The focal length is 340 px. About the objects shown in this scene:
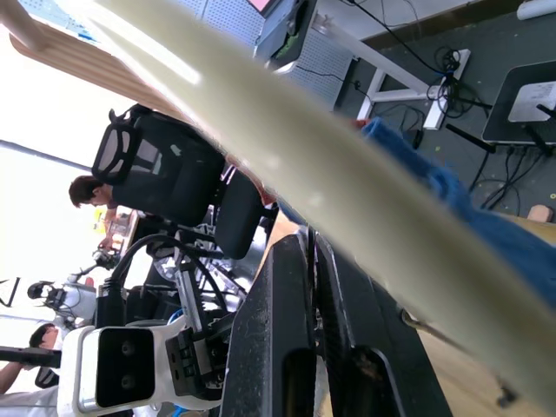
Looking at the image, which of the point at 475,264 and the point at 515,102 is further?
the point at 515,102

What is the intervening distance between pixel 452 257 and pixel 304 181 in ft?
0.097

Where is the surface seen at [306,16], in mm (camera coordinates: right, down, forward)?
(81, -569, 1005)

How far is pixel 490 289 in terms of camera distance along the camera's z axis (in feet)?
0.197

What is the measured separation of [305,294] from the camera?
6.8 centimetres

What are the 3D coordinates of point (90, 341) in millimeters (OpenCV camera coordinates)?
(-107, 76, 192)

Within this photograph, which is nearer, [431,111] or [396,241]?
[396,241]

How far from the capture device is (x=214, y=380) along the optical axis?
0.685 feet

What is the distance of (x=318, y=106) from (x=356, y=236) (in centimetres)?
2.6

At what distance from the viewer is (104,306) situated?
0.706ft

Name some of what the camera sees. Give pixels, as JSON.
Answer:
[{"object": "blue sock", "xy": [451, 195]}]

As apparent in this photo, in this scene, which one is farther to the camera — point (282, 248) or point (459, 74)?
point (459, 74)

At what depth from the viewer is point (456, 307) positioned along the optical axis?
0.197 feet

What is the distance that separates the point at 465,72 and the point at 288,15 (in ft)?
2.198

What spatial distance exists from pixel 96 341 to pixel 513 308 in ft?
0.667

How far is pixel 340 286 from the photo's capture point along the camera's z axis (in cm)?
6.9

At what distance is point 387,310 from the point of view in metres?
0.067

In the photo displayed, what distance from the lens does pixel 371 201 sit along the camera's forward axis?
0.198 ft
